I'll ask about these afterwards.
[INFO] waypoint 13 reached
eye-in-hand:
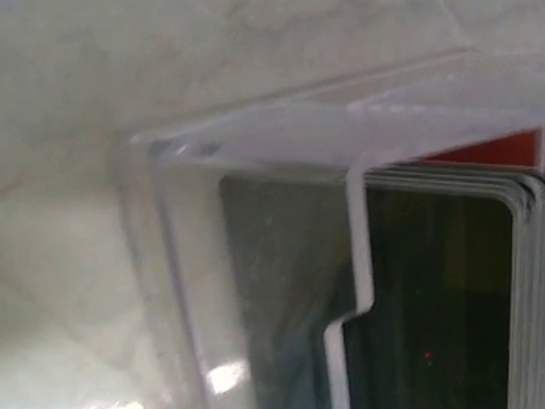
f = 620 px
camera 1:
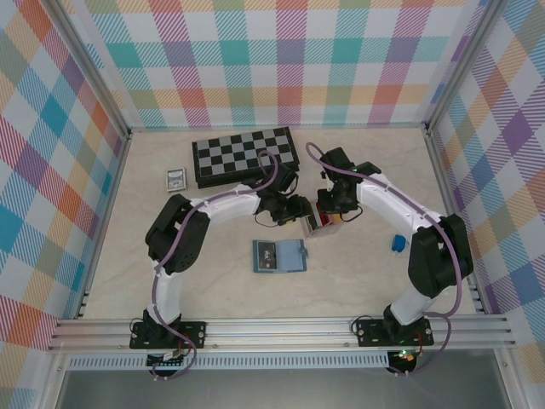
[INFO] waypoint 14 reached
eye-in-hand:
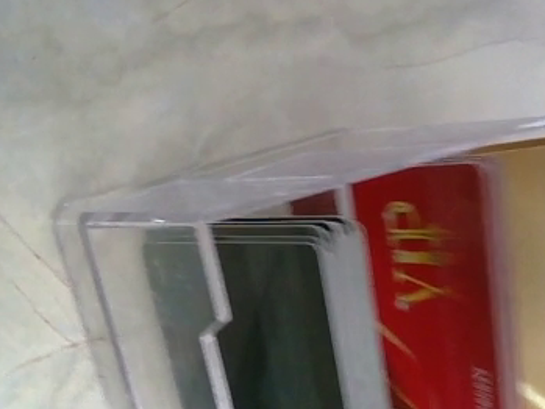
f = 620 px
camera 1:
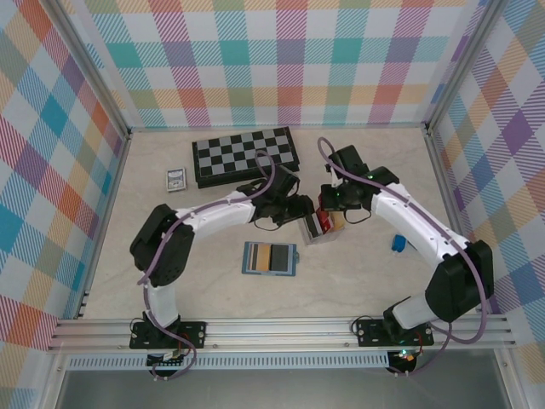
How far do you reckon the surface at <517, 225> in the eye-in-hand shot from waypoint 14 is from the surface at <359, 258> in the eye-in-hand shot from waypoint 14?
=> Approx. 0.052 meters.
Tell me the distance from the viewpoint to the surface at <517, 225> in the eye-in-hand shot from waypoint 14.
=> Approx. 0.159 meters.
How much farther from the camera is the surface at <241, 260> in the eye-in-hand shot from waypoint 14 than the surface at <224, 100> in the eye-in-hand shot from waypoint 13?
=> 0.020 meters.
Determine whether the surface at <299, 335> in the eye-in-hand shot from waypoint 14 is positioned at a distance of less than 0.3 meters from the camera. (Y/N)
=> Y.
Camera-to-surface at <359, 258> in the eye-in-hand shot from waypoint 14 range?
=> Approx. 0.134 meters.
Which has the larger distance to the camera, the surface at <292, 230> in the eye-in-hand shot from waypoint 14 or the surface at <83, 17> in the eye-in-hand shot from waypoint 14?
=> The surface at <83, 17> in the eye-in-hand shot from waypoint 14.
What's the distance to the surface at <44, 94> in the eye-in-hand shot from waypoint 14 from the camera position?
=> Approx. 0.150 meters.
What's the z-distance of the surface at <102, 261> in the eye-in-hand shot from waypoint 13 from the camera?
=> Approx. 0.114 meters.
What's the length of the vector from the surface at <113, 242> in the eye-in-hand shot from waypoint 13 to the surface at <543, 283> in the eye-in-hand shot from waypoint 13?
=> Approx. 0.076 meters.
